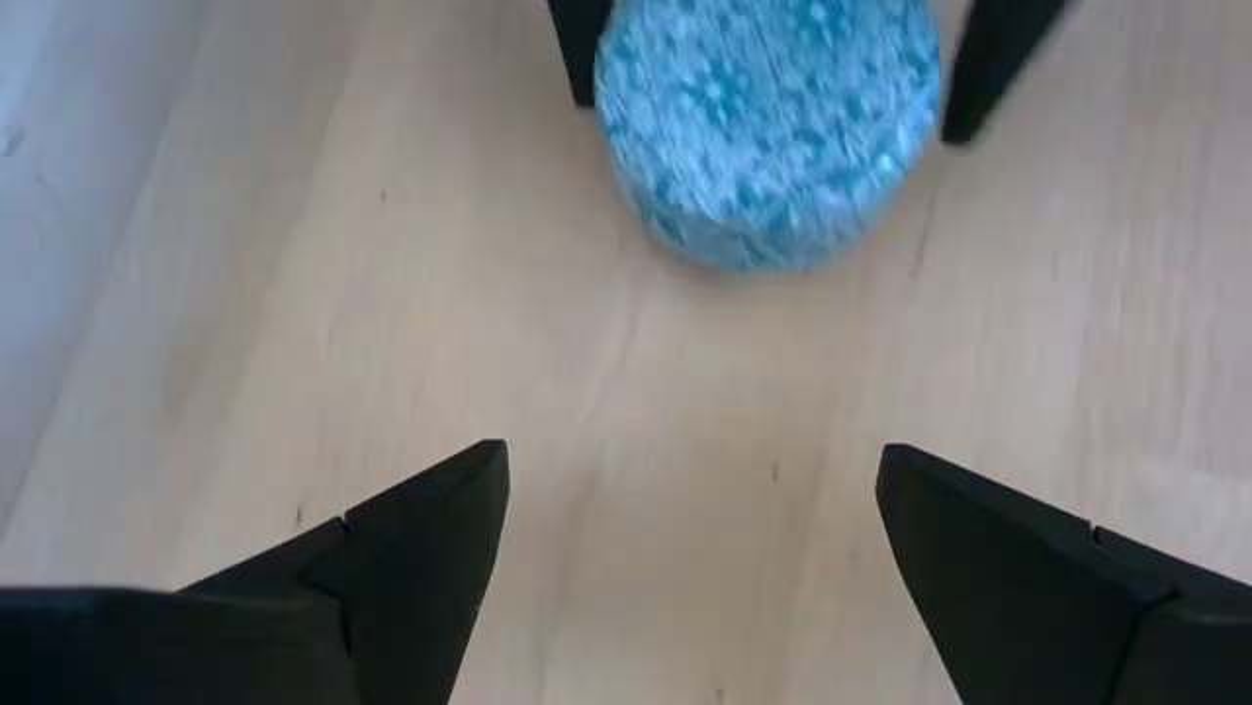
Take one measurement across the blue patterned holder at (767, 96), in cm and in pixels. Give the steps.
True size ≈ 5.8 cm
Edge pixels: (607, 135), (926, 135)
Apparent size = 926 − 607 = 319 px
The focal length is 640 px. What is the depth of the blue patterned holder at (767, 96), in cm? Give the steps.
Distance from the camera = focal length × true size ÷ apparent size = 640 × 5.8 ÷ 319 = 11.6 cm
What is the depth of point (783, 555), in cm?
13.7
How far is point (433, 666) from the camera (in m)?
0.08
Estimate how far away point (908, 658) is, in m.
0.13
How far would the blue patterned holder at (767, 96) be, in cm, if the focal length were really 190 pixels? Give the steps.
Distance from the camera = focal length × true size ÷ apparent size = 190 × 5.8 ÷ 319 = 3.5 cm
